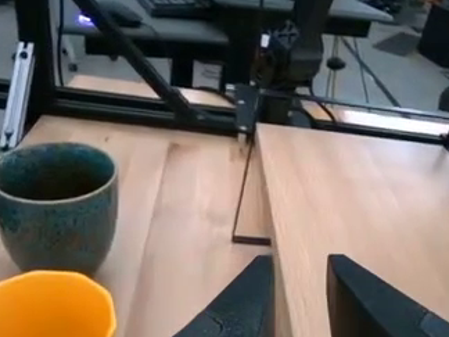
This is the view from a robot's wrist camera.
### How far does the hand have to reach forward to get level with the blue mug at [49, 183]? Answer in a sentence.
The fingertips would come level with the blue mug at [49, 183] after a forward move of 29.3 cm.

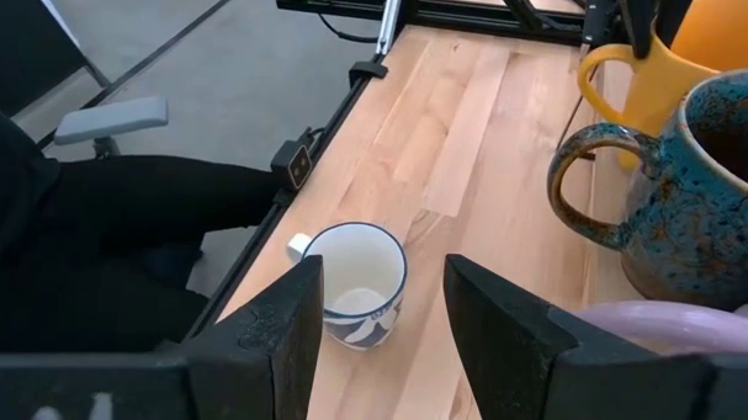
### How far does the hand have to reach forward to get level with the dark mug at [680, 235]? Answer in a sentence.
The fingertips would come level with the dark mug at [680, 235] after a forward move of 7.0 cm.

